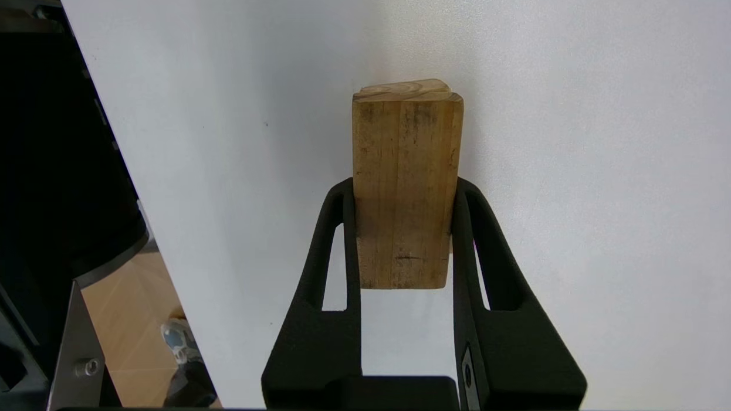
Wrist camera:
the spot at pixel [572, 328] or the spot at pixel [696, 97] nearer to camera the spot at pixel [696, 97]
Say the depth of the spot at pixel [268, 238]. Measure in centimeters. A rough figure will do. 19cm
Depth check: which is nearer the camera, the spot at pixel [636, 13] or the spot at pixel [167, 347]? the spot at pixel [636, 13]
